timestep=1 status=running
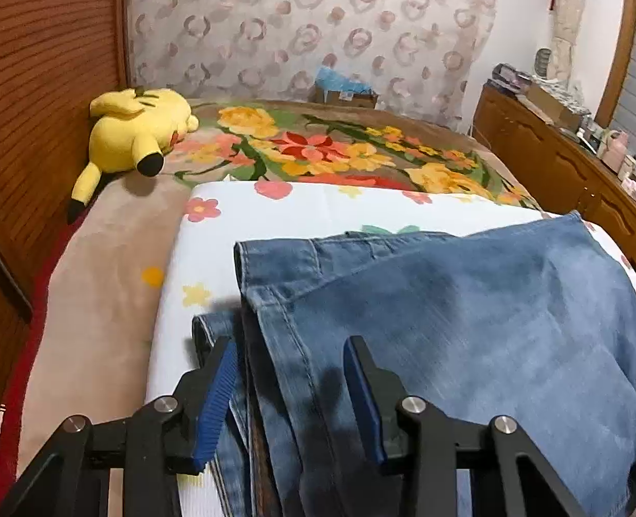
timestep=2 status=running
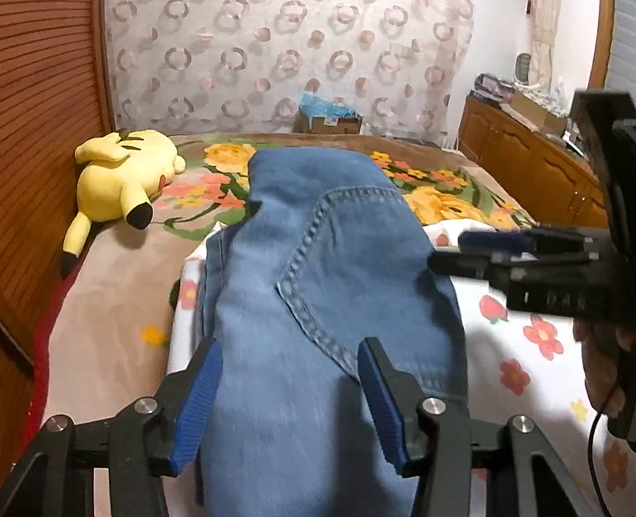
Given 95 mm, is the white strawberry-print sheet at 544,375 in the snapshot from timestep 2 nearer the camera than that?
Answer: no
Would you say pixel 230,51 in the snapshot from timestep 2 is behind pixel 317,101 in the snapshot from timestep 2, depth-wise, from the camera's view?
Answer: no
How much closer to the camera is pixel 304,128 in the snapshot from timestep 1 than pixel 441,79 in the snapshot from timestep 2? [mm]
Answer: 716
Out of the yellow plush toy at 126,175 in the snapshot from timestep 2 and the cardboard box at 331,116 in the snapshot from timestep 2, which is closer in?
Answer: yellow plush toy
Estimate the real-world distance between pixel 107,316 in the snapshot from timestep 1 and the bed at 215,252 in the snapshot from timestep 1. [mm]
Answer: 306
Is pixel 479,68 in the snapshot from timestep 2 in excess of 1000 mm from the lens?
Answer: yes
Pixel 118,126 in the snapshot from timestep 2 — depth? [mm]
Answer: 1594
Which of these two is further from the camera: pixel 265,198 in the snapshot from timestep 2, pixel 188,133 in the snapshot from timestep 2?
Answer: pixel 188,133 in the snapshot from timestep 2
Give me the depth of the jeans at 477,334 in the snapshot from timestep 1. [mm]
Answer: 140
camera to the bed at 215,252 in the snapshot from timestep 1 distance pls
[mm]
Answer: 217
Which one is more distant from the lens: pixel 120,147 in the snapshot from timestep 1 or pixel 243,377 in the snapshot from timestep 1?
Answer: pixel 120,147 in the snapshot from timestep 1
